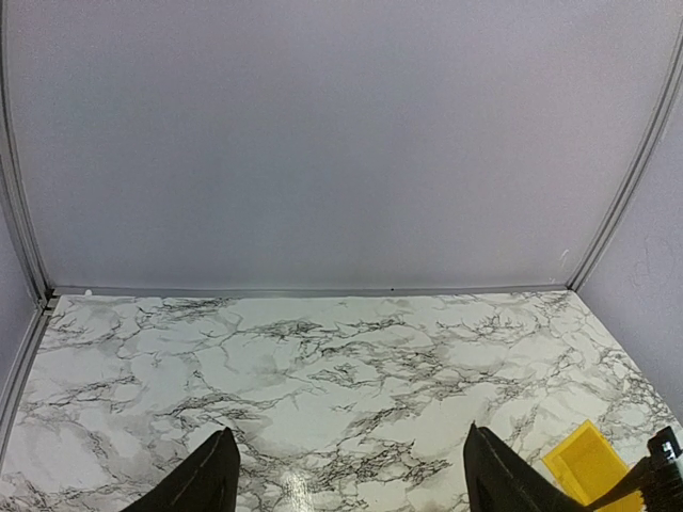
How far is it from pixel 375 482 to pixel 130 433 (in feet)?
0.946

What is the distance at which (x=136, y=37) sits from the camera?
325 millimetres

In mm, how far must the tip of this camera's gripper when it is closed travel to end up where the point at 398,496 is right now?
334

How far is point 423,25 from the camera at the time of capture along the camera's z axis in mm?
402

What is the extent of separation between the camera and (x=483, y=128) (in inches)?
20.32

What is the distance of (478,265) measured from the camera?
0.700 meters

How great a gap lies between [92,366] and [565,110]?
848mm

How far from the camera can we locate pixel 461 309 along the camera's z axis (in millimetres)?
650

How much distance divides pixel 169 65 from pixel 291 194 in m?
0.251

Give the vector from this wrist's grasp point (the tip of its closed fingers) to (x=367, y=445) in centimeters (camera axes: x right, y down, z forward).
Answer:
(2.2, 16.6, 30.4)

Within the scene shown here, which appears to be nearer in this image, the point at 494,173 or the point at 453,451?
the point at 453,451

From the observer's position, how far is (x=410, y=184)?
0.548 meters

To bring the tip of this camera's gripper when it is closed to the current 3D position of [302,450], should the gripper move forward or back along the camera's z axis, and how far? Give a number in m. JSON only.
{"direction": "forward", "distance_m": 0.282}

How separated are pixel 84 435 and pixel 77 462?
0.118 feet

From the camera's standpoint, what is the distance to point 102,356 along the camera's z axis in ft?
1.319

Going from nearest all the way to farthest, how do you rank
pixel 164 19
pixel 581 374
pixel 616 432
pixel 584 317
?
pixel 164 19, pixel 616 432, pixel 581 374, pixel 584 317

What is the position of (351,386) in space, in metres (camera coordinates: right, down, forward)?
(0.005, 0.166, 0.466)

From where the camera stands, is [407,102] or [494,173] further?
[494,173]

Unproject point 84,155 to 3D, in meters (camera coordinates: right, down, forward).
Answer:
(-0.361, -0.148, 0.388)

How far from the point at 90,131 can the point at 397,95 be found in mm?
424

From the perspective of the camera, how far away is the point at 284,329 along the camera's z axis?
1.731 ft

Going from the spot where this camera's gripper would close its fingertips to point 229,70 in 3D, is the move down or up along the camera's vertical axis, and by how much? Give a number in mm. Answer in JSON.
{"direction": "up", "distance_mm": 291}

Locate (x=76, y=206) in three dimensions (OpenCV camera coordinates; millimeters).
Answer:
(-402, -84, 425)

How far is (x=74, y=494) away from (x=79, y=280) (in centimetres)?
36.6

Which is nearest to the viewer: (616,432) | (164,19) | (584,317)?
(164,19)

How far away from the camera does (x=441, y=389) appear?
1.602 feet
